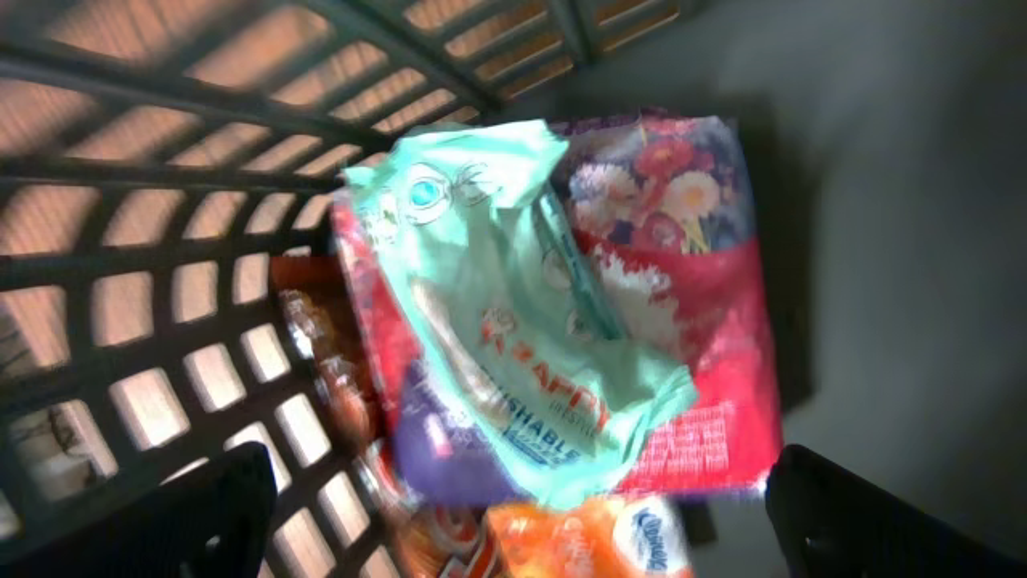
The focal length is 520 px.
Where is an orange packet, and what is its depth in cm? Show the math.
Location: (612, 538)
Endpoints: (496, 537), (682, 537)
Apparent size = 682 − 496 = 186 px
True size ≈ 7.4 cm
Distance from the camera = focal length × true size / apparent size = 520 × 7.4 / 186 = 20.7 cm
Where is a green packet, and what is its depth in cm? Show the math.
Location: (565, 390)
Endpoints: (427, 132), (616, 484)
Apparent size = √((616 − 427)² + (484 − 132)²) = 400 px
True size ≈ 9.9 cm
Distance from the camera = focal length × true size / apparent size = 520 × 9.9 / 400 = 12.9 cm
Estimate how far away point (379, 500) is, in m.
0.206
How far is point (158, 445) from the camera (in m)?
0.151
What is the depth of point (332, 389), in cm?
20.2
